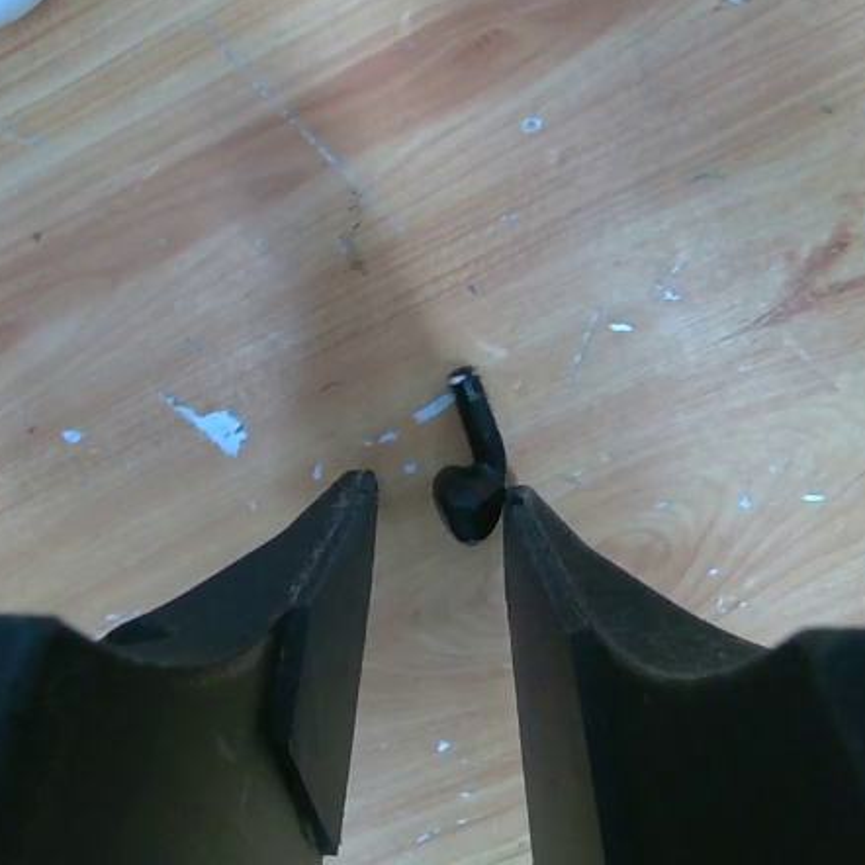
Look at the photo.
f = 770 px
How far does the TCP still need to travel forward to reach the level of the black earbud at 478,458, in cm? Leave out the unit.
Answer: 0.6
